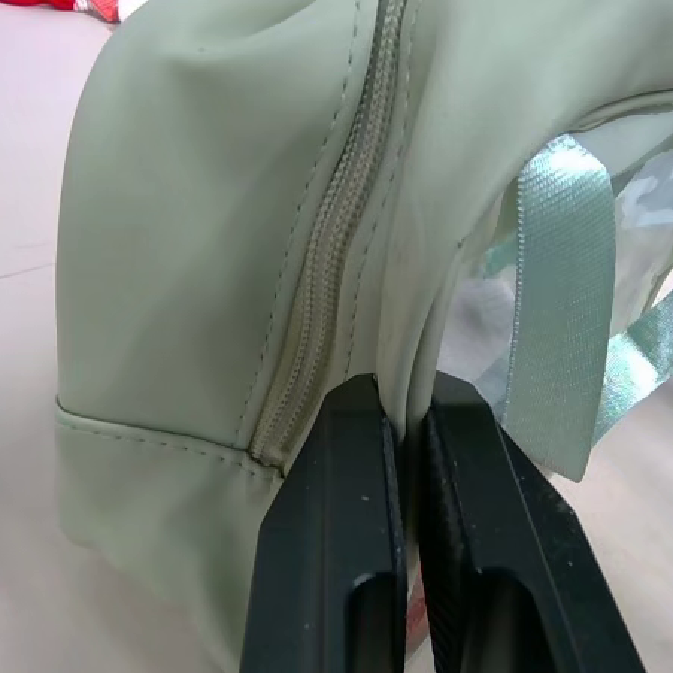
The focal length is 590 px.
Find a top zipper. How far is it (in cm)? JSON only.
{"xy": [333, 252], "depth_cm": 9.9}
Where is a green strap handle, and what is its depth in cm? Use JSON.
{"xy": [564, 282], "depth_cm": 11.0}
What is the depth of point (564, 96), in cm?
8.2
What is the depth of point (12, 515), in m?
0.165
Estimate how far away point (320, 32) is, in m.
0.090
